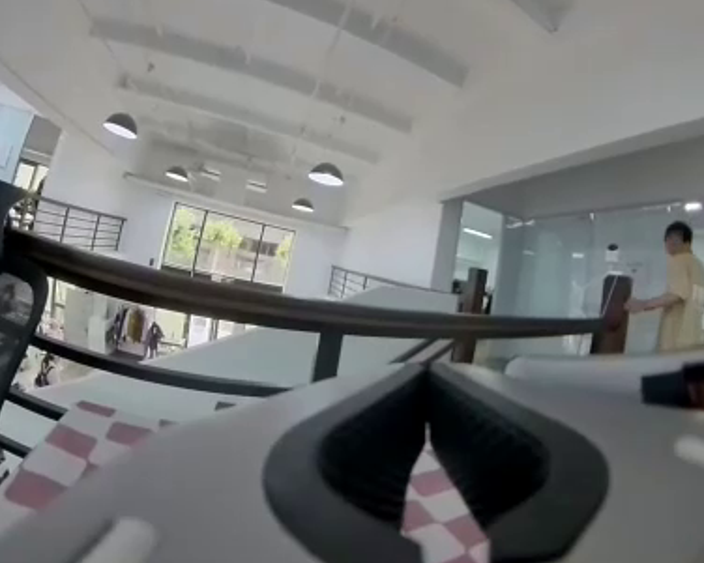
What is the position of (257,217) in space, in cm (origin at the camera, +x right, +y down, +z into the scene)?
(-188.7, -119.8, 553.0)

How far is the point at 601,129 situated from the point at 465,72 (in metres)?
2.180

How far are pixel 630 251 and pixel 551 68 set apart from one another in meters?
2.448

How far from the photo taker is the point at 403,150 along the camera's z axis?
14.023 ft

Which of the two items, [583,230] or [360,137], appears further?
[360,137]

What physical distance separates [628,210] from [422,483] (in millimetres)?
3910

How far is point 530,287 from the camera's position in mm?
3882

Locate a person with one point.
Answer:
(678,288)

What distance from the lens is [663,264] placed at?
6.549ft

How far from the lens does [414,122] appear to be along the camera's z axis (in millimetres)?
3957

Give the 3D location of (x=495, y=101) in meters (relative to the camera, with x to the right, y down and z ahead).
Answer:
(1.389, -1.791, 2.214)

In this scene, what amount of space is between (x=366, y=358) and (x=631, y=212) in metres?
3.532

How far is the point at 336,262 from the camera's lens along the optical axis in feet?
18.691

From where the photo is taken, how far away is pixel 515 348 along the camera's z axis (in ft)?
12.443

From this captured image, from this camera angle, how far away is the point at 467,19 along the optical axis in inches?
72.97

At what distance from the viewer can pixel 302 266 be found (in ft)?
18.285

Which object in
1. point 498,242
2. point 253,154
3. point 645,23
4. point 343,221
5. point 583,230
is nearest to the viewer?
point 645,23

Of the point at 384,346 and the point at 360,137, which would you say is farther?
the point at 360,137
